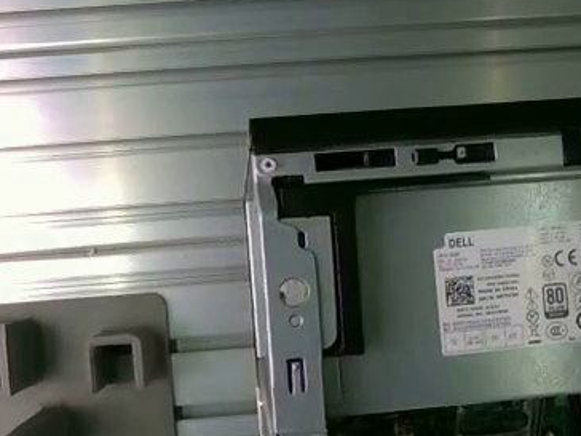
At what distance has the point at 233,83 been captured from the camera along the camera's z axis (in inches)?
15.01

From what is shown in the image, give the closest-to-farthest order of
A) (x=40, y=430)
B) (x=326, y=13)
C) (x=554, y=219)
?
(x=554, y=219) → (x=40, y=430) → (x=326, y=13)

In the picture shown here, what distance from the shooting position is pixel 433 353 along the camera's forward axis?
220 millimetres

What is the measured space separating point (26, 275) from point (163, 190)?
95 millimetres

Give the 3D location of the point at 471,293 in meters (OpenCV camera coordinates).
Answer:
(0.063, 0.026, 0.223)

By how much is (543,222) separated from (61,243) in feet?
0.868

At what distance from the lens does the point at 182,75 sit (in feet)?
1.245

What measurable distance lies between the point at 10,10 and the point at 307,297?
28.3 centimetres

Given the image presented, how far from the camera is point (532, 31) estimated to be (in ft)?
1.297

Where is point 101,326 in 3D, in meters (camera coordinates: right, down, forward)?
(-0.110, 0.063, 0.360)

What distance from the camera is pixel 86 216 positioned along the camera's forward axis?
36.9 cm

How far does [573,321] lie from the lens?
0.225 m

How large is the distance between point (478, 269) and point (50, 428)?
240mm

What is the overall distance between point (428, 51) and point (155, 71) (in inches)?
6.41

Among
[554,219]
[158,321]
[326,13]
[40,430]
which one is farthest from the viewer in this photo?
[326,13]

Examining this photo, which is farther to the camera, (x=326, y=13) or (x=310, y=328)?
(x=326, y=13)

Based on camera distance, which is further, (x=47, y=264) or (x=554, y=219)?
(x=47, y=264)

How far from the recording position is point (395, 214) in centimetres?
22.2

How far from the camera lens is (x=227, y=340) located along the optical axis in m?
0.369

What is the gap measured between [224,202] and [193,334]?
8.0 cm

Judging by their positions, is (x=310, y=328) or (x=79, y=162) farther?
(x=79, y=162)

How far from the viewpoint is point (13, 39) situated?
374mm

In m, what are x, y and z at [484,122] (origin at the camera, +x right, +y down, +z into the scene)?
(0.064, -0.032, 0.216)
